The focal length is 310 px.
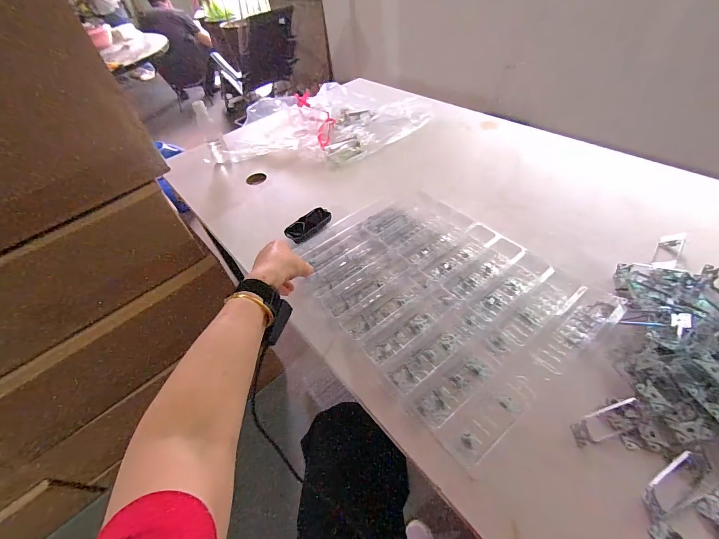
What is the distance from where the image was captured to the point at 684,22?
1.137 metres

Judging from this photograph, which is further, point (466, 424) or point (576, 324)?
point (576, 324)

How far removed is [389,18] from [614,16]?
49.06 inches

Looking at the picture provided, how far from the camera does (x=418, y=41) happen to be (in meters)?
1.992

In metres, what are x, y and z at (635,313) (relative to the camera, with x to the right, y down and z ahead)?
(0.426, 0.067, 0.484)

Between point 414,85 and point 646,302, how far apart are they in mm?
2144

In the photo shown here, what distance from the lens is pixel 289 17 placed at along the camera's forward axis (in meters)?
1.993

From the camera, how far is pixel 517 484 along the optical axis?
0.369 metres

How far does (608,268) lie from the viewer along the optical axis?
1.825 ft

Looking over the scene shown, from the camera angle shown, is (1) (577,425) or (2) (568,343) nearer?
(1) (577,425)

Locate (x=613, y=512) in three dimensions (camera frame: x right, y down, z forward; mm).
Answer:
(282, 270, 348)

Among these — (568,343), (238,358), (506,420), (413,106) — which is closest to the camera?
(238,358)

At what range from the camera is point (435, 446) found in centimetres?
39.8

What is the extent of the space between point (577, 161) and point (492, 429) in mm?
740

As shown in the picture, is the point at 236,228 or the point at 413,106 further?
the point at 413,106

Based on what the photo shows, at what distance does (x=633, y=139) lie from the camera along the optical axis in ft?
4.957

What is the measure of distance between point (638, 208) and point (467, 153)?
41.6cm

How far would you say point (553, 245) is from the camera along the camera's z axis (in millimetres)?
615

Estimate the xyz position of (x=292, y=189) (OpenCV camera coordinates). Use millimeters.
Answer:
(-181, -218, 846)

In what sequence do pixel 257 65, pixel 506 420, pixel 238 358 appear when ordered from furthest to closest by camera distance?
pixel 257 65, pixel 506 420, pixel 238 358

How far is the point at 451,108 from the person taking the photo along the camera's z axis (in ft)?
3.410

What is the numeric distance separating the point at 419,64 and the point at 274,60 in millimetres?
1021

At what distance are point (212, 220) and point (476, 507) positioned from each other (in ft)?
2.504
